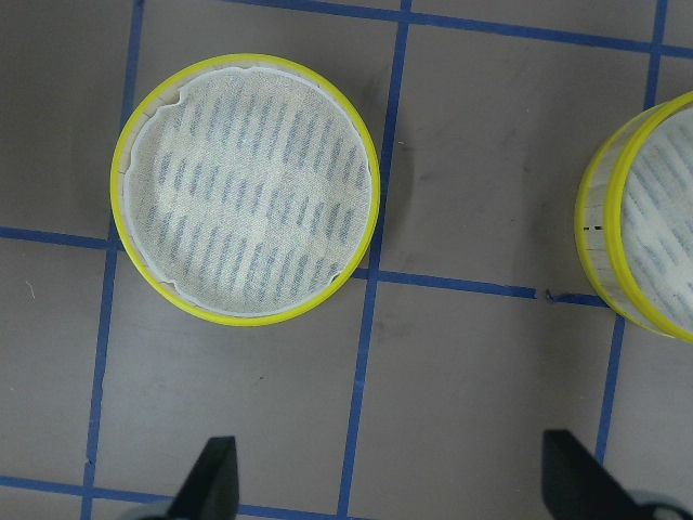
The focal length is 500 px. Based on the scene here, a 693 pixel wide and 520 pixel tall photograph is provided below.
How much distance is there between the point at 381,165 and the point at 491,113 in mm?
112

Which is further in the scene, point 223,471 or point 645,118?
point 645,118

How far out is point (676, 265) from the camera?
17.79 inches

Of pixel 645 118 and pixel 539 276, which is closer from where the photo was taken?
pixel 645 118

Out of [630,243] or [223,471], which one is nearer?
[223,471]

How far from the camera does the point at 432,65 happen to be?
0.46 metres

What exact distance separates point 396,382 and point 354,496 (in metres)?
0.12

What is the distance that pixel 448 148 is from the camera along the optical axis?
464 mm

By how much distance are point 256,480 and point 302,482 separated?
44 millimetres

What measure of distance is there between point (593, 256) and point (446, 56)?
0.734ft

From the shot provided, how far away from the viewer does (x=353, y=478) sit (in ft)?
1.57

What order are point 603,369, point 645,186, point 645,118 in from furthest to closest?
1. point 603,369
2. point 645,186
3. point 645,118

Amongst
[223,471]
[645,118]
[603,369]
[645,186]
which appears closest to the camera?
[223,471]

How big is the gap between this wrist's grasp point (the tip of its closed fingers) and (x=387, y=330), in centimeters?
31.2

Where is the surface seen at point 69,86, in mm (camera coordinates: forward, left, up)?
(458, 260, 157)

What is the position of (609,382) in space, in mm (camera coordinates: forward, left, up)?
(477, -244, -121)

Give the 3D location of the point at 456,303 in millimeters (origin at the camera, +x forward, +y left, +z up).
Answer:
(471, -97, -44)

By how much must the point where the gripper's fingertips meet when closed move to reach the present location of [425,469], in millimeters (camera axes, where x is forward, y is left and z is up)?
(318, -58, -143)

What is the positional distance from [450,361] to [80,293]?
35.3 cm

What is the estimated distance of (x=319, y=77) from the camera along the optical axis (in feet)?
1.31

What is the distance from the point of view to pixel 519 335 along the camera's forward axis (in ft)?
1.55

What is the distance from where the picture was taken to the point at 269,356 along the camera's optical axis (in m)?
0.47

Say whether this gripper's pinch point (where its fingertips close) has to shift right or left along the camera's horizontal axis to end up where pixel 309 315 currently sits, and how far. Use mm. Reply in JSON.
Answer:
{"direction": "left", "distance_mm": 52}

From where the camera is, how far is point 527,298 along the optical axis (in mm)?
472

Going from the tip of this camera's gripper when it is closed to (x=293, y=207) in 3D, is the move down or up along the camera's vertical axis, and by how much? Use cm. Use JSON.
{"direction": "up", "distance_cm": 10.3}

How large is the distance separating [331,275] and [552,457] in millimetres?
301

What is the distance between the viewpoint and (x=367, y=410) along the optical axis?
47.4 centimetres
